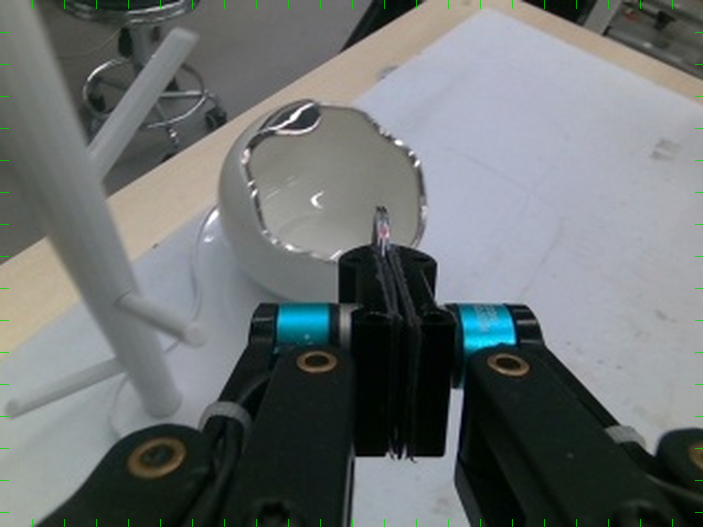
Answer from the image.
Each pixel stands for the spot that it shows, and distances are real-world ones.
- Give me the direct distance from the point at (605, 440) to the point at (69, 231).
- 14.2 cm
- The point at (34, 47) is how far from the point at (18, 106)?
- 1.4 cm
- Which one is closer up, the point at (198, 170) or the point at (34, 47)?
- the point at (34, 47)
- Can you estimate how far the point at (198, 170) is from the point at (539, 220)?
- 31.3 cm
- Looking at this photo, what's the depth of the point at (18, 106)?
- 10.8 cm
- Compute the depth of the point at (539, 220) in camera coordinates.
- 43.9 cm
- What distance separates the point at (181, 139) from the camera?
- 136.0 cm
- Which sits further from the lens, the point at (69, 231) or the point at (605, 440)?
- the point at (69, 231)
